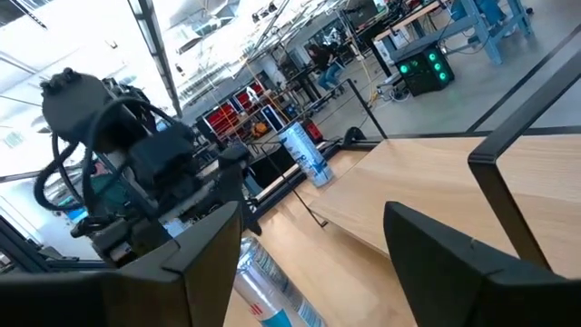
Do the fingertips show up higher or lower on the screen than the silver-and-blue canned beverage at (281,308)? higher
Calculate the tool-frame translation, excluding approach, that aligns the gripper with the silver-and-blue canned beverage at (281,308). left 1.9 cm, down 19.0 cm
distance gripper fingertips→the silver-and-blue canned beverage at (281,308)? 23.4 cm
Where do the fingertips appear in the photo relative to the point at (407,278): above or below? above
